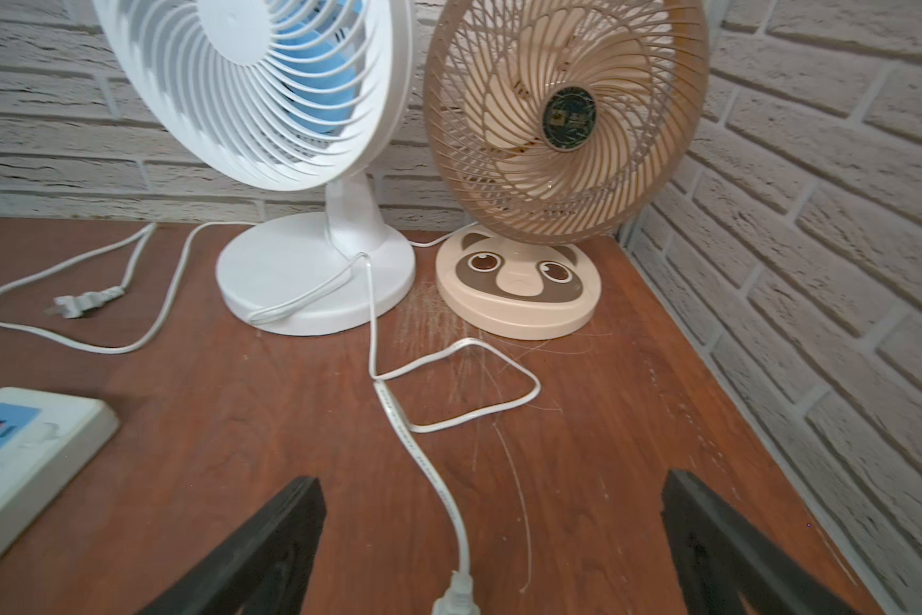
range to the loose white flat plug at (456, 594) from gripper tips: 17 centimeters
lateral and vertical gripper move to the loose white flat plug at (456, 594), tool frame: 3 centimeters to the left, then 16 centimeters down
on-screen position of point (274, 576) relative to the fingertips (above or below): below
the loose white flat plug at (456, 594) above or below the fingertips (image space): below
